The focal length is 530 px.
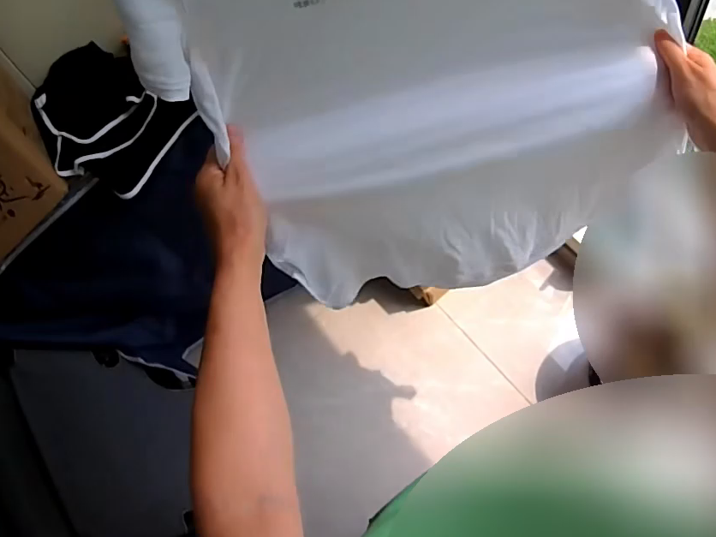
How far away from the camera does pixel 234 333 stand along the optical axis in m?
0.38

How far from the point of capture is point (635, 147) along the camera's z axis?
1.575 ft

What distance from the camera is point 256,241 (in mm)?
432

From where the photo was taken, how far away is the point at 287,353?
1.37m

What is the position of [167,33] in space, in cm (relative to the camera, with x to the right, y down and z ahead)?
(-13.6, -15.8, 32.1)

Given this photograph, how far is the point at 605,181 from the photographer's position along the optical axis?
0.52 metres

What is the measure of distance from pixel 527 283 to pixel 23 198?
124.2 centimetres

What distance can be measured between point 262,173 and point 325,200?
0.07 m

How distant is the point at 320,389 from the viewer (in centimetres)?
132.4

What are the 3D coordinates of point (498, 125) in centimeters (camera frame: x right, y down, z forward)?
(12.2, -12.6, 43.9)

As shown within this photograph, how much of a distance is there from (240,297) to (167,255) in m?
0.80

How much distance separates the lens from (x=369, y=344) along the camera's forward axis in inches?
55.72

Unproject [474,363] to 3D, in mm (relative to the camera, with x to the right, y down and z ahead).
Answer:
(304, 253, 1356)

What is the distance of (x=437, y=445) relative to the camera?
50.03 inches

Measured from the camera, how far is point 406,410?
4.355 feet
